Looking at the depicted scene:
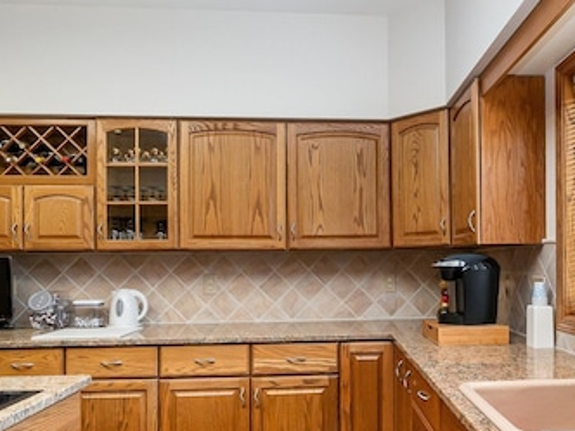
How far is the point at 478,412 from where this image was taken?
3.77 ft

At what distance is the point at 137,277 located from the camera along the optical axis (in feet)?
10.8

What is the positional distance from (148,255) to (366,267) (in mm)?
1325

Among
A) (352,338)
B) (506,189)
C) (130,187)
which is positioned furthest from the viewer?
(130,187)

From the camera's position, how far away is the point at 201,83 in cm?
315

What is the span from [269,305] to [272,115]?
1141 mm

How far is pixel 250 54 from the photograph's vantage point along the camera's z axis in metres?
3.15

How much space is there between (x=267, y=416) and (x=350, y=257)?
106 centimetres

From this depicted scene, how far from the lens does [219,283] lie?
3245 millimetres

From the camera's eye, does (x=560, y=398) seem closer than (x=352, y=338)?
Yes

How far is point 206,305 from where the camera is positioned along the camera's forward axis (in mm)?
3242

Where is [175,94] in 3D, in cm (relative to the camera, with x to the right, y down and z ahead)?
(-61, -68, 315)

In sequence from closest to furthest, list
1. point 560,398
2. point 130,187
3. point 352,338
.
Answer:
point 560,398 < point 352,338 < point 130,187

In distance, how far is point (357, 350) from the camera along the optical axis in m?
2.60

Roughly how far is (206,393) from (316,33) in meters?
2.11

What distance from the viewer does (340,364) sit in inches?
103

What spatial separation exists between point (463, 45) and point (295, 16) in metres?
1.19

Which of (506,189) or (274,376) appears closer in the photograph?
(506,189)

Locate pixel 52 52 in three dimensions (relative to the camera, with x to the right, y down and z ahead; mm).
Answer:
(-1280, -905, 3235)

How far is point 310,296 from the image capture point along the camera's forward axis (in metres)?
3.18

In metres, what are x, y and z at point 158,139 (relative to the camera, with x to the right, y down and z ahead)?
(-0.70, -0.42, 3.11)

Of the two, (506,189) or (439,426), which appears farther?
(506,189)

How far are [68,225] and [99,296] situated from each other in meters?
0.51
